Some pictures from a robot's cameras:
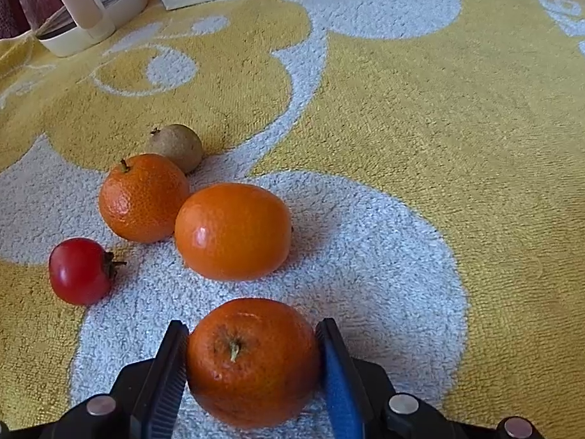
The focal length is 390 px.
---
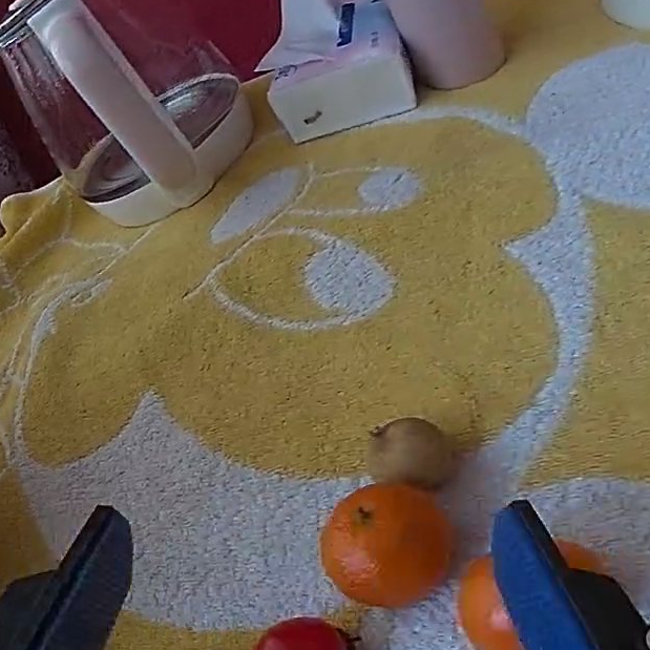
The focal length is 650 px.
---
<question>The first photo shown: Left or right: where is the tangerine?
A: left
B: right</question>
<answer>A</answer>
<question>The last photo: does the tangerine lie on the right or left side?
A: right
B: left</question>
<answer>A</answer>
